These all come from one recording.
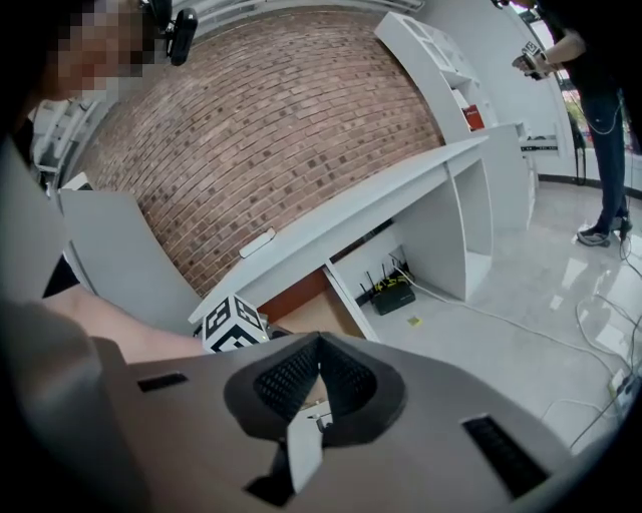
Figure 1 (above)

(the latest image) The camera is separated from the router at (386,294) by 95 cm.
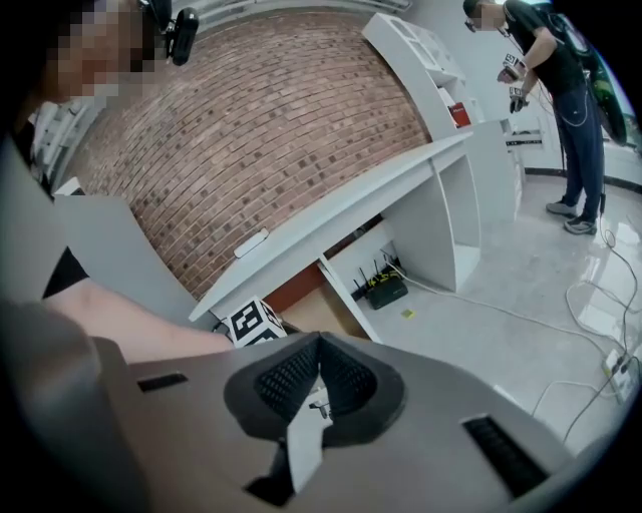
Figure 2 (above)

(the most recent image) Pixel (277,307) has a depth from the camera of 48 cm.
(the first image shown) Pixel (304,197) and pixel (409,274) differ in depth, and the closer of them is pixel (304,197).
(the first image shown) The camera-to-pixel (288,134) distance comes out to 69 cm.
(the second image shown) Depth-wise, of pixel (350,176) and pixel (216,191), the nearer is pixel (216,191).
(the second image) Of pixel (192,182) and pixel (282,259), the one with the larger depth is pixel (192,182).
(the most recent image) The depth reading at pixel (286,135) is 71 cm.
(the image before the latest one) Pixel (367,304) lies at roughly 102 cm from the camera.
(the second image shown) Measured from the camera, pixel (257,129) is 65 cm away.
